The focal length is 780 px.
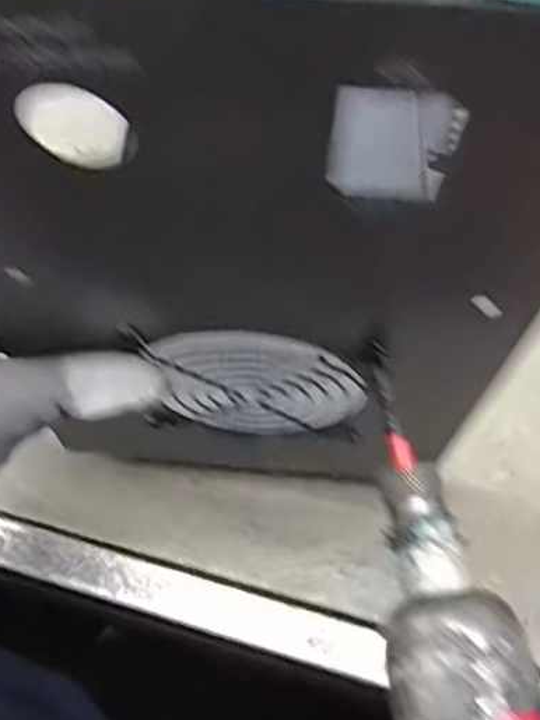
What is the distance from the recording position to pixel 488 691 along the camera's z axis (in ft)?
0.664

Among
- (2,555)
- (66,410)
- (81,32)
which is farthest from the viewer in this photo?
(2,555)

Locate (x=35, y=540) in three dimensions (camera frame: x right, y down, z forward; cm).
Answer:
(-11.5, 8.8, 37.9)

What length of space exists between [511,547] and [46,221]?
0.873ft

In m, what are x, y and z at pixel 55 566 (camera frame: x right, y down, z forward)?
(-0.103, 0.099, 0.373)

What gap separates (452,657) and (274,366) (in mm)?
113

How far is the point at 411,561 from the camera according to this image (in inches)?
8.91

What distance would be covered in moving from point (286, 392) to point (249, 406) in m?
0.020

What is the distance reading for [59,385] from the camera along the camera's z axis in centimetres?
26.2

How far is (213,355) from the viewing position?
0.903ft

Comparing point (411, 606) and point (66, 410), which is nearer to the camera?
point (411, 606)

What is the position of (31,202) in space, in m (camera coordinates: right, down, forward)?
(-0.096, -0.064, 0.308)

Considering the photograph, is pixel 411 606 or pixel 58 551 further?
pixel 58 551

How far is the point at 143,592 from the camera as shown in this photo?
369 millimetres

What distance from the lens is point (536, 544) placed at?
1.270ft

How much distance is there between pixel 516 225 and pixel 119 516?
281 millimetres

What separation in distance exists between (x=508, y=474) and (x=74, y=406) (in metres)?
0.237

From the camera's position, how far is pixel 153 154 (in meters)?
0.325

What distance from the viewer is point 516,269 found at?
451mm

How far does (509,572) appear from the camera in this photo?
1.249 ft

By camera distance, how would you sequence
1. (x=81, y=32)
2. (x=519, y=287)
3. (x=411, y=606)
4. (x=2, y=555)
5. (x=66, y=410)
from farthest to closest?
(x=519, y=287), (x=2, y=555), (x=66, y=410), (x=411, y=606), (x=81, y=32)

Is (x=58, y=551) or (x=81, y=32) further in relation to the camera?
(x=58, y=551)

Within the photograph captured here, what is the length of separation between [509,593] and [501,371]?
117 millimetres
